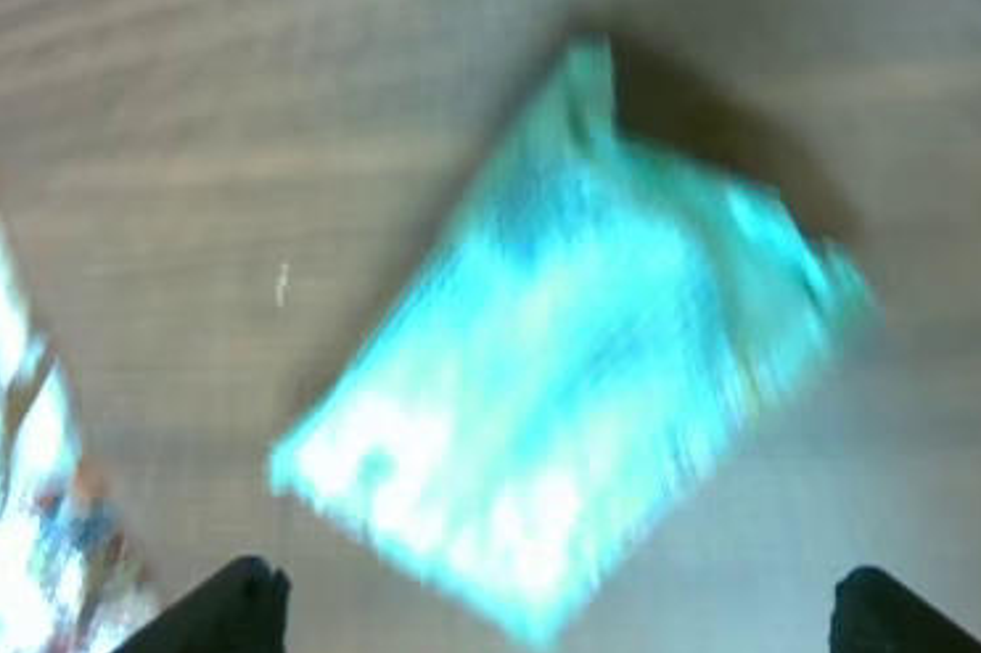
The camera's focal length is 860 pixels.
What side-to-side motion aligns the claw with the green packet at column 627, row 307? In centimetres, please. Approximately 0.8 centimetres right.
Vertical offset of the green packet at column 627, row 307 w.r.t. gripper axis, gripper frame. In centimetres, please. Shift 0.5 centimetres up to line up.
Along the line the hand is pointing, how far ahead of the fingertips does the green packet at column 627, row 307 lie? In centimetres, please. 6.7 centimetres ahead.
